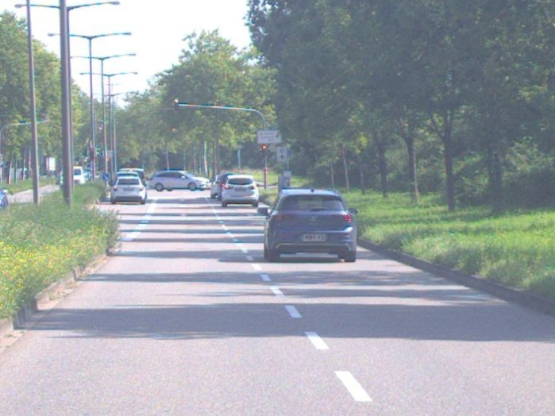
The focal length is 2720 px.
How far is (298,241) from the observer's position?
52791 millimetres

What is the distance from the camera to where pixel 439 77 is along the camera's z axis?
72954 millimetres

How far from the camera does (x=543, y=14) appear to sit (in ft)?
147

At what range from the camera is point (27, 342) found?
26086 mm

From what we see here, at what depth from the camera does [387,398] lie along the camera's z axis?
19.5 m
